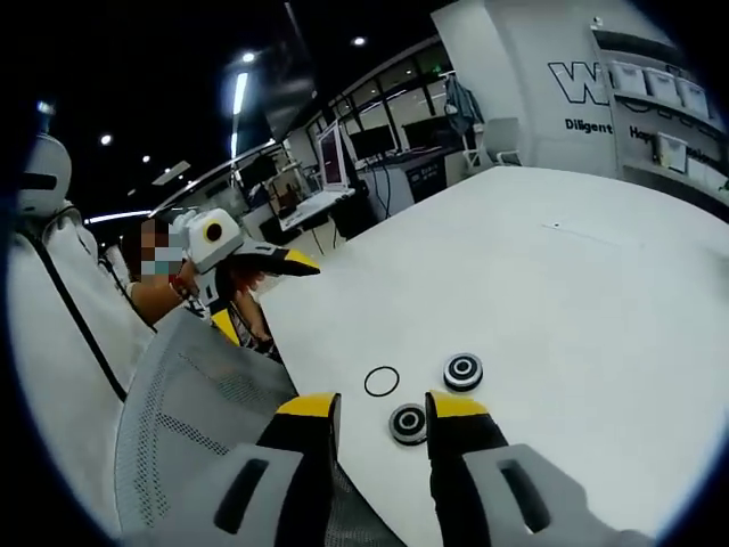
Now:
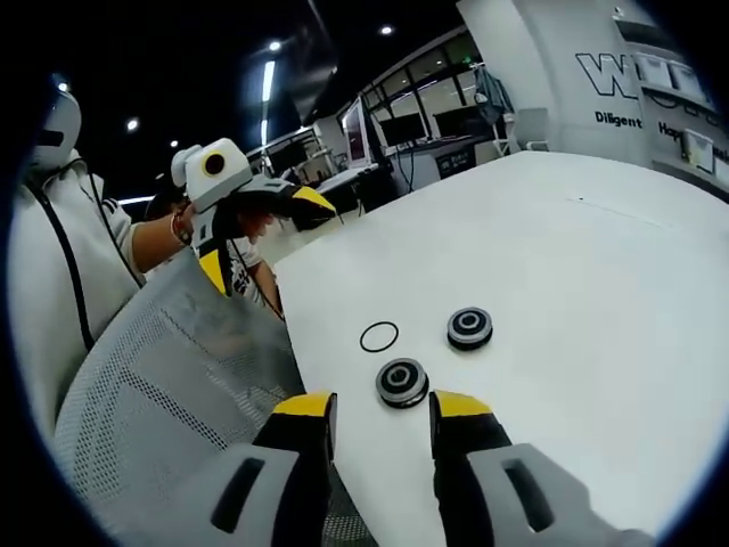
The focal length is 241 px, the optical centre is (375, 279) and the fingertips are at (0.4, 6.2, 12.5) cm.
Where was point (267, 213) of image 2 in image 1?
[257, 271]
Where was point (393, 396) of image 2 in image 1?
[405, 436]
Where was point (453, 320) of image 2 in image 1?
[449, 366]
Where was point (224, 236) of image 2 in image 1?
[228, 297]
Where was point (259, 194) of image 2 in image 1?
[251, 256]
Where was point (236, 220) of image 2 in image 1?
[229, 277]
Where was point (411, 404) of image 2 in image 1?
[421, 441]
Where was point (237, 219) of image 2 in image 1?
[230, 276]
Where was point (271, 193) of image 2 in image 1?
[263, 255]
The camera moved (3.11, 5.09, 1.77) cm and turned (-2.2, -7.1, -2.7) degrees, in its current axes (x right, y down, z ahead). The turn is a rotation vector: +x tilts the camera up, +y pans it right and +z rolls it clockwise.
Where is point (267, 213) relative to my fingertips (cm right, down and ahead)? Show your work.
Same point in image 1: (257, 271)
Lens distortion: too large to triangulate
Depth ≈ 25.1 cm
Right of the camera ≈ -12.4 cm
Down from the camera ≈ -7.6 cm
Offset = (right, down, depth) - fingertips = (-12.4, -7.6, 25.1) - (0.4, 6.2, 12.5) = (-12.8, -13.8, 12.6) cm
Between the fingers? no
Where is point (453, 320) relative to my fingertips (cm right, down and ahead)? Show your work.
Same point in image 1: (449, 366)
Lens distortion: too large to triangulate
Depth ≈ 21.4 cm
Right of the camera ≈ 7.3 cm
Down from the camera ≈ 3.8 cm
Offset = (right, down, depth) - fingertips = (7.3, 3.8, 21.4) - (0.4, 6.2, 12.5) = (6.9, -2.4, 8.9) cm
Between the fingers? no
